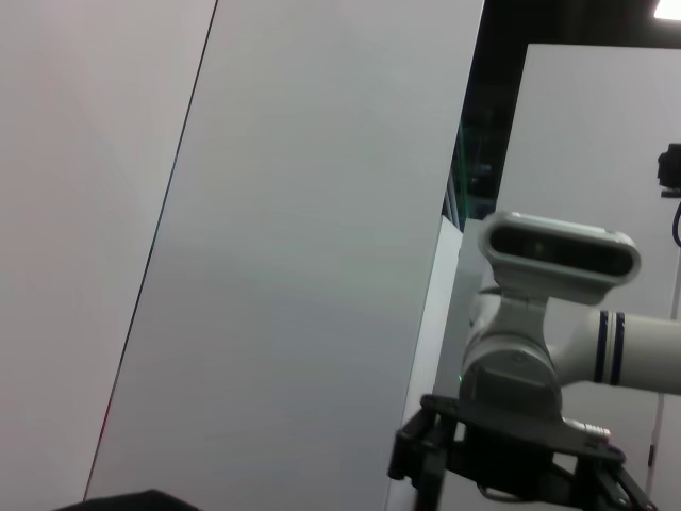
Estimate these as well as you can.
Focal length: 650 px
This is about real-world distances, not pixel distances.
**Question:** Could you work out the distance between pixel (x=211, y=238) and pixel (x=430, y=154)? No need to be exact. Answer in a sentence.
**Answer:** From pixel (x=211, y=238) to pixel (x=430, y=154) it is 32 cm.

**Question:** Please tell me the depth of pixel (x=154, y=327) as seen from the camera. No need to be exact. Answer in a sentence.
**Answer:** The picture puts pixel (x=154, y=327) at a depth of 88 cm.

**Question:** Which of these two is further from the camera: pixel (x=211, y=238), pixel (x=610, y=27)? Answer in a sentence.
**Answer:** As for pixel (x=211, y=238) and pixel (x=610, y=27), the farther away is pixel (x=610, y=27).

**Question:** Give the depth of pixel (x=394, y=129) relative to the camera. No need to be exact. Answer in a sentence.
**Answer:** The estimated depth of pixel (x=394, y=129) from the camera is 90 cm.

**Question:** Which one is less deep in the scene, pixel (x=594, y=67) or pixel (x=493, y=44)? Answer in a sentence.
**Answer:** Looking at pixel (x=594, y=67) and pixel (x=493, y=44), what sits nearer the lens is pixel (x=594, y=67).

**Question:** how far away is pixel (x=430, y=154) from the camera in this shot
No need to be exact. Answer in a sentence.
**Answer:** The distance between the lens and pixel (x=430, y=154) is 88 cm.

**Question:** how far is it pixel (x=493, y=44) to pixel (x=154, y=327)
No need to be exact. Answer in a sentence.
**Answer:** The real-world distance between pixel (x=493, y=44) and pixel (x=154, y=327) is approximately 381 cm.

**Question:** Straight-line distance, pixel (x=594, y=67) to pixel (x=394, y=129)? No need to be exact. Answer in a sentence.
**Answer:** The 3D distance between pixel (x=594, y=67) and pixel (x=394, y=129) comes to 77 cm.

